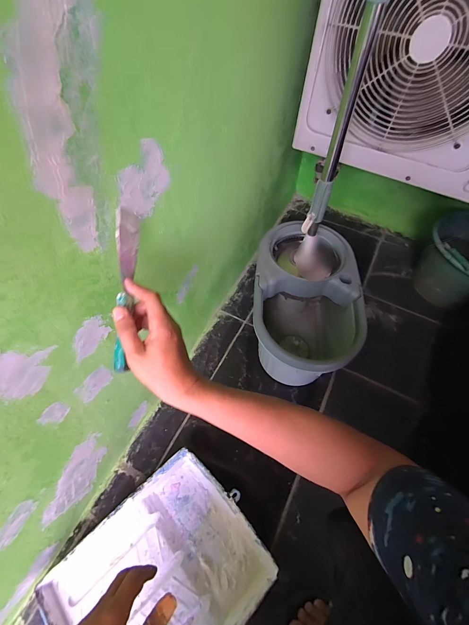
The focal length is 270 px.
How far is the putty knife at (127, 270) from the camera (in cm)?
35.1
